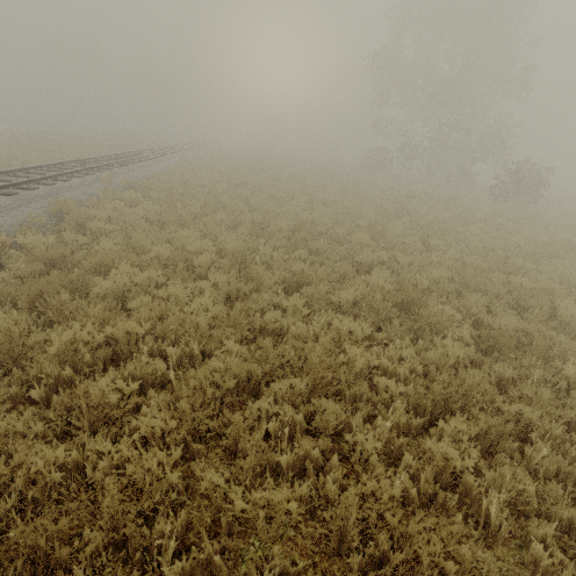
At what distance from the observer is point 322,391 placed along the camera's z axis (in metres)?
4.87

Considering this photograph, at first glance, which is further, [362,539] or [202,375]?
[202,375]

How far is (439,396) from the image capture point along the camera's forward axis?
4.58m

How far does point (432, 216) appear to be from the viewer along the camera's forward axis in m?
16.4

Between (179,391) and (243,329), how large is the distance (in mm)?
1558

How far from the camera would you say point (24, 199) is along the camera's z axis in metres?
11.4

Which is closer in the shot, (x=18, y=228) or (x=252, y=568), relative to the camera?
(x=252, y=568)

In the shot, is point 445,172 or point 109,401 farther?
point 445,172

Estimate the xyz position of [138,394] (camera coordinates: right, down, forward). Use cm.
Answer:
(-188, 134, 490)

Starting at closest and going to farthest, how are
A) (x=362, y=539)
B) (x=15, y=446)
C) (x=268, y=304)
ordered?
(x=362, y=539), (x=15, y=446), (x=268, y=304)

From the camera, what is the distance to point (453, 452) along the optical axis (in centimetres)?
366

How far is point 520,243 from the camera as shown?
1358cm

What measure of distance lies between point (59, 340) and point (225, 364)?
2.02 metres

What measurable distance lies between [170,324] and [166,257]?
9.90 ft

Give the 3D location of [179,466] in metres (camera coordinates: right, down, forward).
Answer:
(-1.00, 1.66, 3.60)

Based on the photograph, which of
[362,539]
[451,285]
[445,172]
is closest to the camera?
[362,539]

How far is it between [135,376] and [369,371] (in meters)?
3.22

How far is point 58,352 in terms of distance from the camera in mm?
4805

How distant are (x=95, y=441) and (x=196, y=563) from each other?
1.58 m

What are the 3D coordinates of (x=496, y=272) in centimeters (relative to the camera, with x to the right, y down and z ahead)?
(574, -44, 984)

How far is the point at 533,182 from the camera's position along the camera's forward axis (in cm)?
2316
